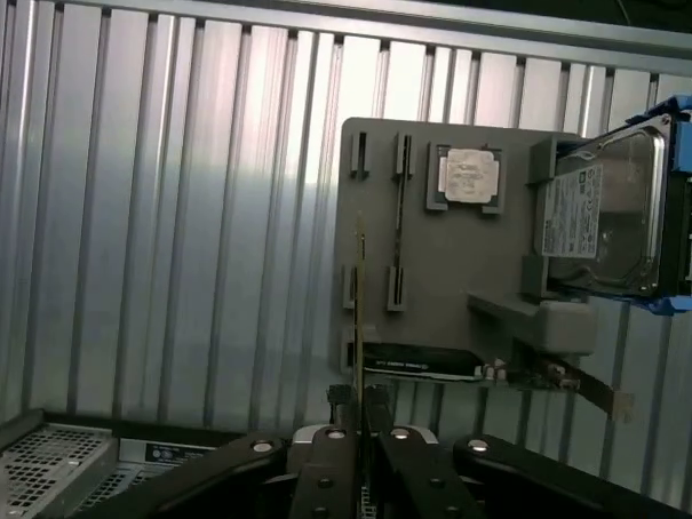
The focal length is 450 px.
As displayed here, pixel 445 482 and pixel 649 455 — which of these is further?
pixel 649 455

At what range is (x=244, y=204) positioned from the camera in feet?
1.25

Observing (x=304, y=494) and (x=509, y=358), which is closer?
(x=304, y=494)

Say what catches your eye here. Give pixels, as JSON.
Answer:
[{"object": "ram", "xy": [360, 303]}]

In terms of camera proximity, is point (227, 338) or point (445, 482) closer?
point (445, 482)

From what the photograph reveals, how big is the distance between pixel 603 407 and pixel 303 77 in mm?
331

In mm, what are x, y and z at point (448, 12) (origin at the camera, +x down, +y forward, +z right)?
(-211, 384, 88)

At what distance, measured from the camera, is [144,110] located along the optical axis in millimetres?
376

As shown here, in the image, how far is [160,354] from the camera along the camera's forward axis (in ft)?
1.24

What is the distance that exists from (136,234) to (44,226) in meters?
0.08

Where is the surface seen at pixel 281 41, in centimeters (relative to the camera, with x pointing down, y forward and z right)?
(-18.5, 37.9, -5.4)

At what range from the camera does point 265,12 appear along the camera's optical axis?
378 millimetres

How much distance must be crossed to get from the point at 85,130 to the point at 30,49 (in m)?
0.08

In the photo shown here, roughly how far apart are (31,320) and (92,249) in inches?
3.12

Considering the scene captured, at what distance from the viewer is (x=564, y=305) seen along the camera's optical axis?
24.8cm

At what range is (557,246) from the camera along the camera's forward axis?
33.4 cm

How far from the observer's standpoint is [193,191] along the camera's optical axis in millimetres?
377

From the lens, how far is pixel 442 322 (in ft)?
1.24
